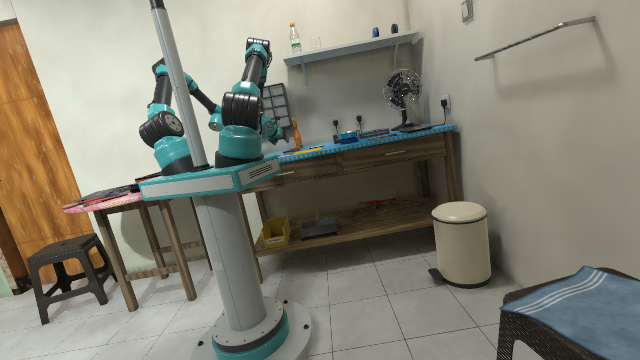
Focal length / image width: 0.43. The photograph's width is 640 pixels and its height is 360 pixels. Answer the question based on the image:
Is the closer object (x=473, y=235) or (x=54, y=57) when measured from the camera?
(x=473, y=235)

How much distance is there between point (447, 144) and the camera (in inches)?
65.73

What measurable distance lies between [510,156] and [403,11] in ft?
4.566

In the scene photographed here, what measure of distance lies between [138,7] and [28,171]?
1583mm

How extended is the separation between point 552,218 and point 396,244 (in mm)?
1043

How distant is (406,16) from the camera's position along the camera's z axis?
6.789ft

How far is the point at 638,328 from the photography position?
535 millimetres

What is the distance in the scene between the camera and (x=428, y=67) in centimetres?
190.3

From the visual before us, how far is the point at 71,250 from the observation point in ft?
6.174

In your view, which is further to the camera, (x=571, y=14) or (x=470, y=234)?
(x=470, y=234)

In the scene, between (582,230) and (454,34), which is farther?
(454,34)

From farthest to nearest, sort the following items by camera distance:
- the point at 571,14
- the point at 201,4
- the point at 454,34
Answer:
the point at 201,4 > the point at 454,34 > the point at 571,14

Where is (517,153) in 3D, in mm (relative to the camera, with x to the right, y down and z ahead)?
(814, -109, 1192)

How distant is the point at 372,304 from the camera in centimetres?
143.2

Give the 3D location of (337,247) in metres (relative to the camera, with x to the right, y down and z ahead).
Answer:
(0.130, 0.500, 2.141)

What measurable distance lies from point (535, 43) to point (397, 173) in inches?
53.87

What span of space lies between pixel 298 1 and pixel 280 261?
1.857 meters

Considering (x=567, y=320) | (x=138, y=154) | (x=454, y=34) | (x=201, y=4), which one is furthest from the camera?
(x=138, y=154)

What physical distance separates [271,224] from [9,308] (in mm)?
2113

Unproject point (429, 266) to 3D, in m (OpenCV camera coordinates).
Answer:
(0.630, 0.498, 1.665)

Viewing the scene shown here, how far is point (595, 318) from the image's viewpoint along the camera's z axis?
1.884 feet

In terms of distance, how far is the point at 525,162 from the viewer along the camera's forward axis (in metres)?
1.155

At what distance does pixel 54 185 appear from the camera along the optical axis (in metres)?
2.340
